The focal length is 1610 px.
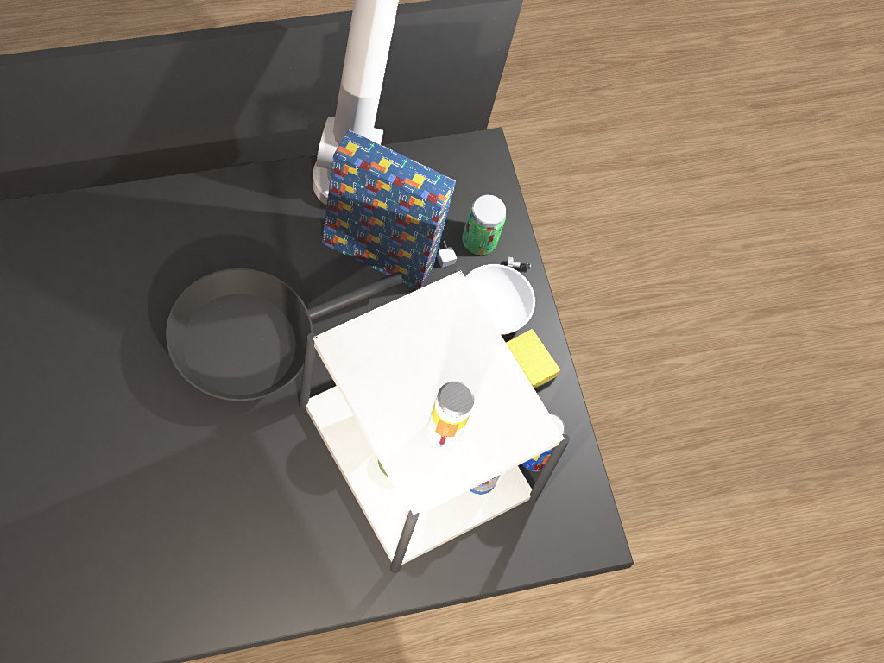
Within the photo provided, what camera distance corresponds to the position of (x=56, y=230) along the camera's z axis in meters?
2.73

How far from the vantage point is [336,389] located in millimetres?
2659

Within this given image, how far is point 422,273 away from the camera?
2.72 metres

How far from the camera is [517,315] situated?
108.93 inches

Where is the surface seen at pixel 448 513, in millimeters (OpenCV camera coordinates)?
(10, 292, 2593)

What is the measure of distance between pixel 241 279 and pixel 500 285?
0.44 m

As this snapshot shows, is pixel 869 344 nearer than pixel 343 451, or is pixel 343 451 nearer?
pixel 343 451

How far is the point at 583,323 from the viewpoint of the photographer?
371.8 cm

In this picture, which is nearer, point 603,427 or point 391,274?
point 391,274

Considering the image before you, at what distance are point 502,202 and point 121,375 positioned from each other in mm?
699

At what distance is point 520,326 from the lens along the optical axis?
2721mm

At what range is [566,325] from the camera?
371.0cm

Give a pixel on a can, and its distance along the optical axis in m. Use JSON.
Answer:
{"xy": [450, 414], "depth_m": 2.254}

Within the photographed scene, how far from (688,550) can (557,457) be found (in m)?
1.16

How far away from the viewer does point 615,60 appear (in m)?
4.04

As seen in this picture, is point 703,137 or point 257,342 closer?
point 257,342

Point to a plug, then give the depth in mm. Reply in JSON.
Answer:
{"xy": [446, 256], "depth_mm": 2784}

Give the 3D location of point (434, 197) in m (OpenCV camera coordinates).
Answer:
(-0.011, -0.209, 2.515)

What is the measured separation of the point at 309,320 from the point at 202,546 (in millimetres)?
412
